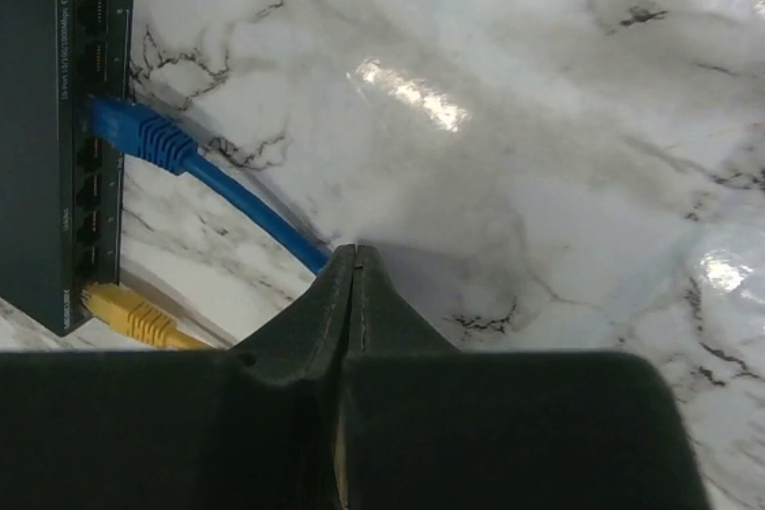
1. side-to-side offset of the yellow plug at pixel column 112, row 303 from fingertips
Left: 8.8cm
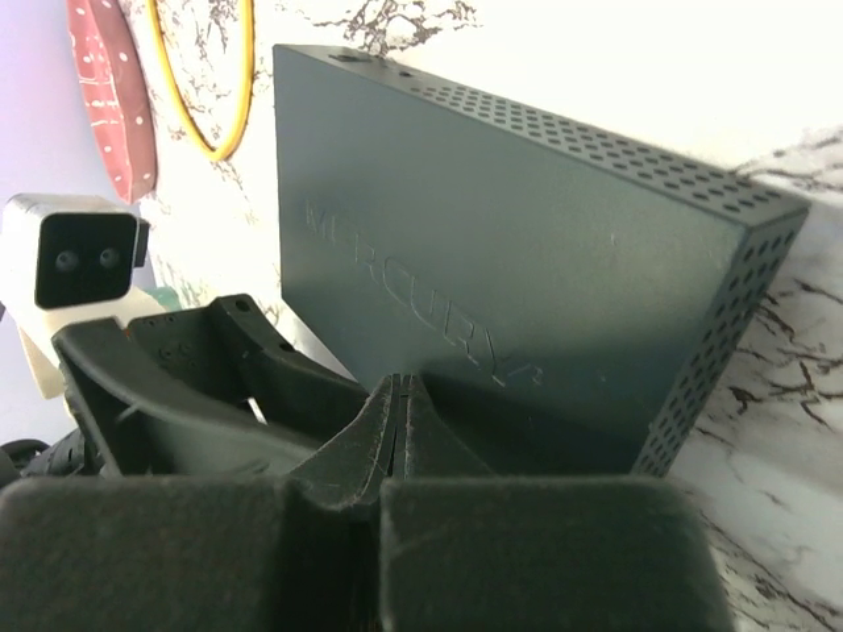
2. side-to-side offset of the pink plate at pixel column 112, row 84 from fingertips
Left: 23.6cm
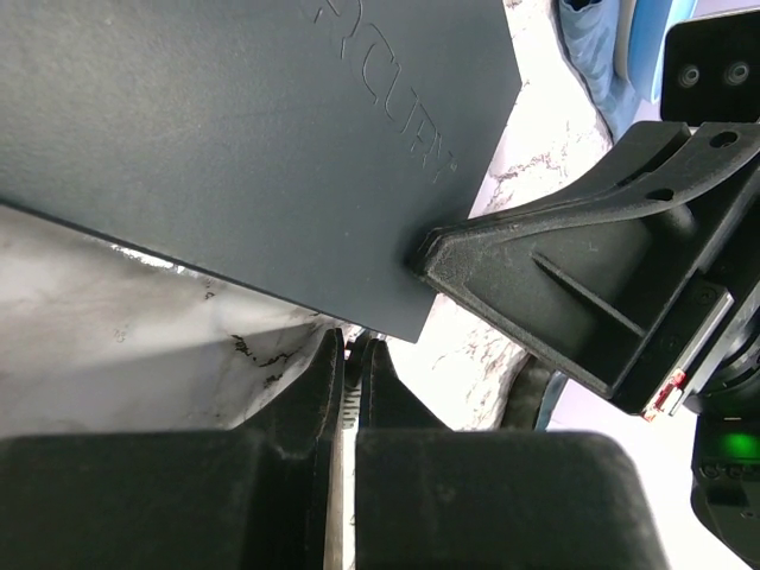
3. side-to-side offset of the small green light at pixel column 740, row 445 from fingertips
Right: 17.4cm
